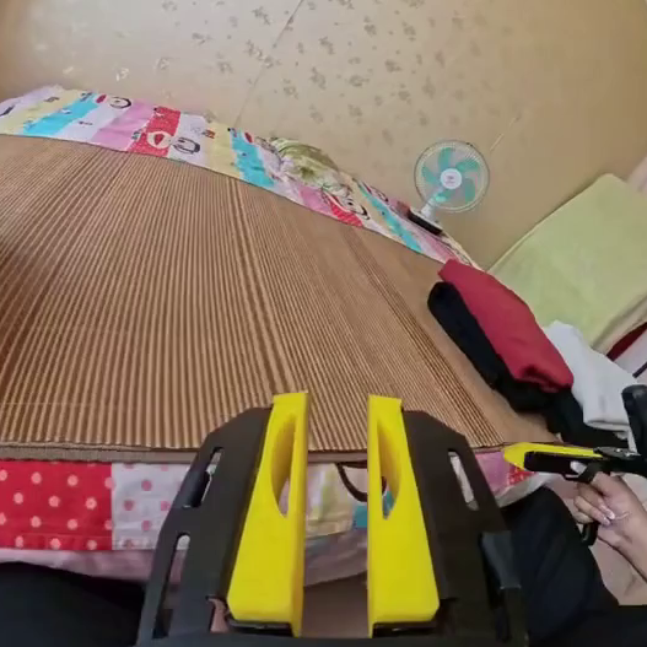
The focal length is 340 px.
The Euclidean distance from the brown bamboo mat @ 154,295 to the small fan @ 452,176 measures 1.52 metres.
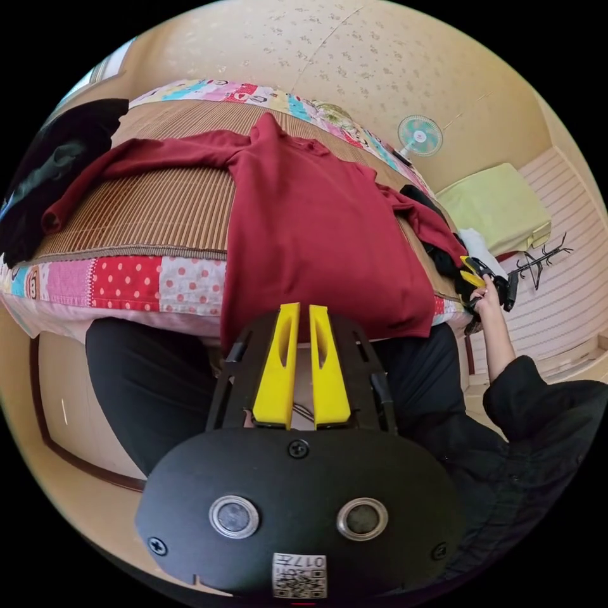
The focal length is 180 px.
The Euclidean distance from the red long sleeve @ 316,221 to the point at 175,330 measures 0.26 metres.
